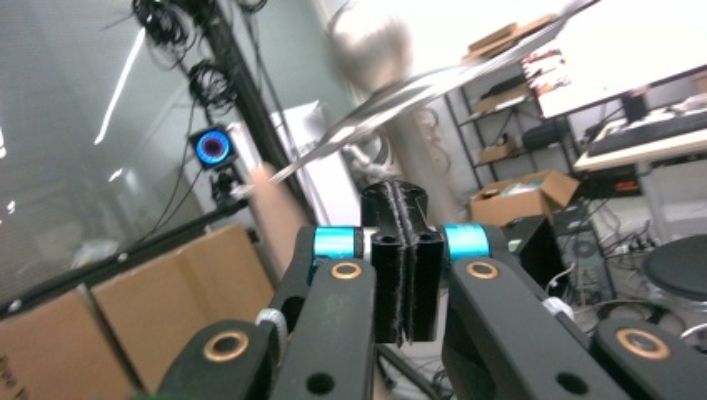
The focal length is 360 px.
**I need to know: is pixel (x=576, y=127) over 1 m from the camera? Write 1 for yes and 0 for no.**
1

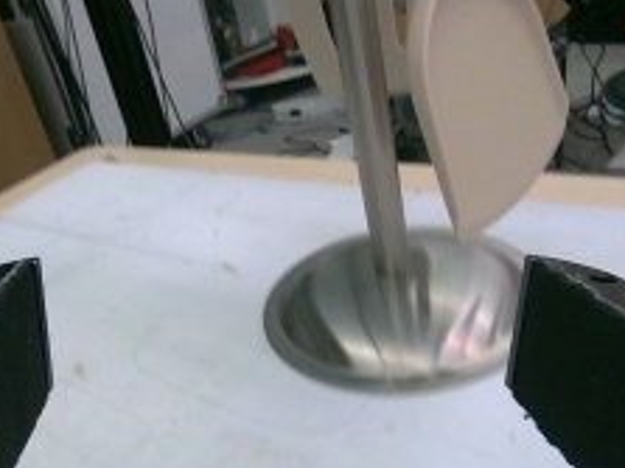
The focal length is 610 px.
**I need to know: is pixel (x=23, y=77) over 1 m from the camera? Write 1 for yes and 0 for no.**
1

